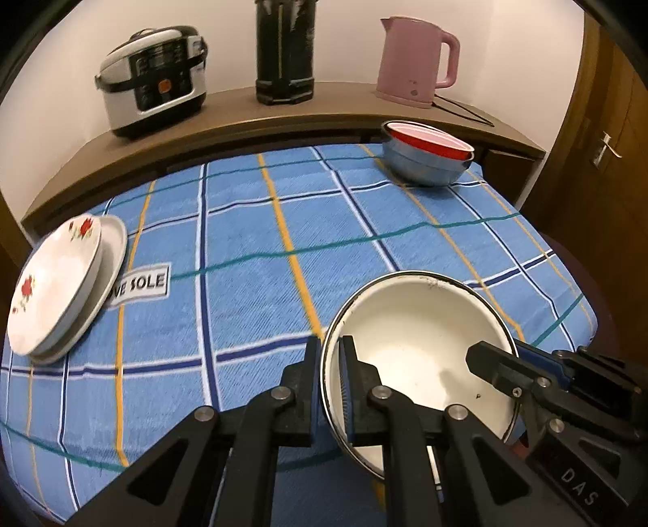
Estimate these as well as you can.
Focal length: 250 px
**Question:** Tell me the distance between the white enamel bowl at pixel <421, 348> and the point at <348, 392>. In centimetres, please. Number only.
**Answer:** 8

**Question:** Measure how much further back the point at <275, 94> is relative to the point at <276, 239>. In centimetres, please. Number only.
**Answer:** 13

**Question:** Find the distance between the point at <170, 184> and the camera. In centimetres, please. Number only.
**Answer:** 27

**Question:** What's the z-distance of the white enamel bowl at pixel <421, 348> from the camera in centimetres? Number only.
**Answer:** 14

